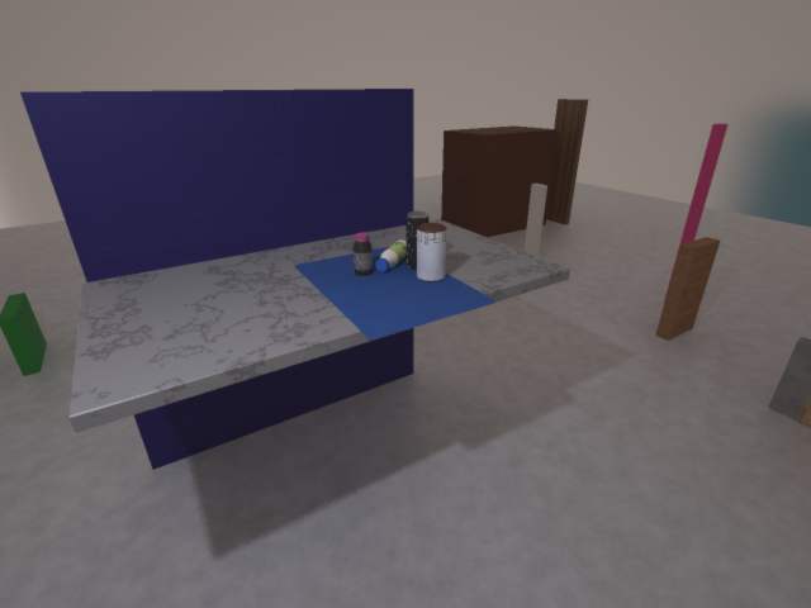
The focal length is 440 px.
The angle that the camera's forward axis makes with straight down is 64°.
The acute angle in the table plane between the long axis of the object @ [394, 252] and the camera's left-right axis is 69°.
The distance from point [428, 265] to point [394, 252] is 5 inches.
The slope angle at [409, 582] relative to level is 0°.
